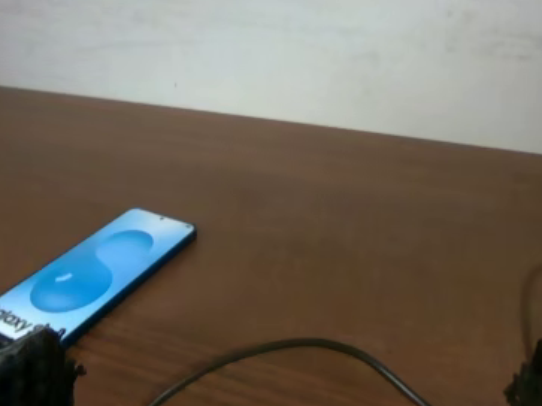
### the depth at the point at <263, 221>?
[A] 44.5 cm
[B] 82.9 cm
[A]

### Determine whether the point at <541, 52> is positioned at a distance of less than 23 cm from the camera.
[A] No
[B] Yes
[A]

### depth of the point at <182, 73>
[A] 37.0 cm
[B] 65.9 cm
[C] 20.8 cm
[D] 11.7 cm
[B]

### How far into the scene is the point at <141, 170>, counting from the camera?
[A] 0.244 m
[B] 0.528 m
[B]

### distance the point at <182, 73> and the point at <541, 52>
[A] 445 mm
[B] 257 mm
[A]

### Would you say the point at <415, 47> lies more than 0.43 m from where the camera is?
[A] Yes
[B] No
[A]

